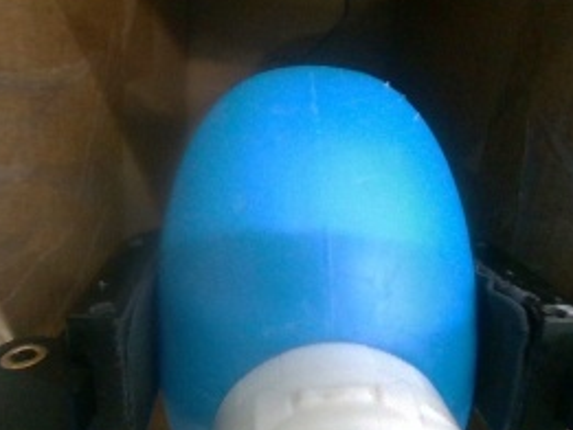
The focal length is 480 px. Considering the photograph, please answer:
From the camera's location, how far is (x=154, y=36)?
15.2cm

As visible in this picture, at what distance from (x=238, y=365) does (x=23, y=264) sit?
0.042m

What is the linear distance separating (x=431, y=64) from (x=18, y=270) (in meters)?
0.142

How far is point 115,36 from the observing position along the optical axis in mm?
116

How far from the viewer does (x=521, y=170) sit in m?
0.102

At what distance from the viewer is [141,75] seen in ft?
0.461

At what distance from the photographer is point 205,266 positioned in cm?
7.4

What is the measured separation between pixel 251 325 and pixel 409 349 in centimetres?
2.3

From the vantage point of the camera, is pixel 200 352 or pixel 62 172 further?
pixel 62 172

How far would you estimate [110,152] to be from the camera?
4.69 inches

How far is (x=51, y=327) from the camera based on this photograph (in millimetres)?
80

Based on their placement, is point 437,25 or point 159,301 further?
point 437,25

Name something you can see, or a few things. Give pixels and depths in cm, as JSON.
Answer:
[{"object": "blue bottle", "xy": [317, 240], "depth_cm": 7.0}]

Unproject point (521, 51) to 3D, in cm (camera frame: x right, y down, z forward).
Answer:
(5.0, -3.5, 10.7)

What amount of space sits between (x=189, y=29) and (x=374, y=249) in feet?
0.557

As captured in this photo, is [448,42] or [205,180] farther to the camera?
[448,42]

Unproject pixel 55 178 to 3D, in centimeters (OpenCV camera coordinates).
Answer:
(-4.5, -0.7, 9.1)

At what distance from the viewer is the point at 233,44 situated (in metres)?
0.215
